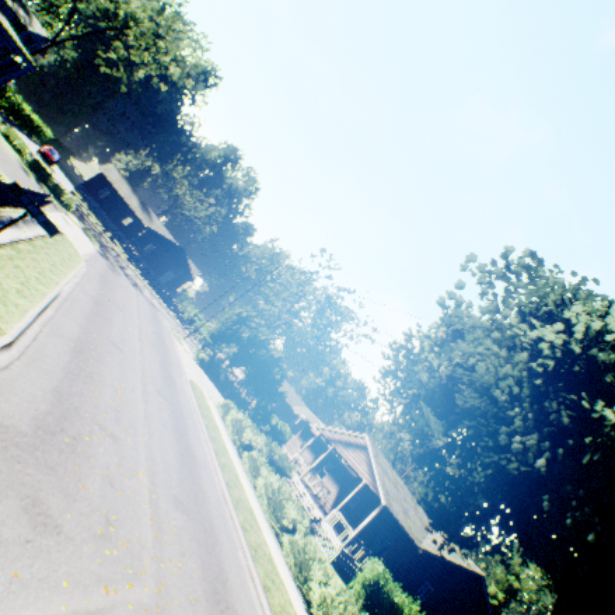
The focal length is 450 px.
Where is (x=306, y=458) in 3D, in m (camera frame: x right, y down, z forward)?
(0.12, 14.13, 43.42)

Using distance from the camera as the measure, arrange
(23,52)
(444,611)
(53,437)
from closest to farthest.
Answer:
1. (53,437)
2. (23,52)
3. (444,611)

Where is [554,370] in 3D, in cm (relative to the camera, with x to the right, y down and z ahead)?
(765, 192, 1341)

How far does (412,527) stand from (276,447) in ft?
34.6

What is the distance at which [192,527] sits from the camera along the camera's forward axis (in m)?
11.7

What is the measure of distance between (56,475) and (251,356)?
3634 centimetres

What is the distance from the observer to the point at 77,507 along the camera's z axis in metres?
7.79

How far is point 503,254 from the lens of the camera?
1604 cm

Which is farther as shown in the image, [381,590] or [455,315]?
[381,590]

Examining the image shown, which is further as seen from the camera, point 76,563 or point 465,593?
point 465,593

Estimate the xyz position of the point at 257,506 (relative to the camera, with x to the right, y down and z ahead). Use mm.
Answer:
(-2003, 8322, 19707)

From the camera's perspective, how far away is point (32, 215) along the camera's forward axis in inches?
301

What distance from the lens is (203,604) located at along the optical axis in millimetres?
9291

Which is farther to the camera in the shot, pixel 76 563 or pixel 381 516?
pixel 381 516

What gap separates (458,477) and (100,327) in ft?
54.3

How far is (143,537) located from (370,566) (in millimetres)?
19015

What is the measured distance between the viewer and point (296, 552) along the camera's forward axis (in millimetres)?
17358

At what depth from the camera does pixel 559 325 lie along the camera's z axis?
11.6m

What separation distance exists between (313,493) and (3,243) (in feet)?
96.4

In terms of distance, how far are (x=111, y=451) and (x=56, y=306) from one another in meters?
6.71

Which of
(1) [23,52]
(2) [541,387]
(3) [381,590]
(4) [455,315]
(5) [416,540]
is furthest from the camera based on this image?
(5) [416,540]

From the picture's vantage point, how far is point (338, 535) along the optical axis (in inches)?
1192

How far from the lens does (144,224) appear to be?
225 ft
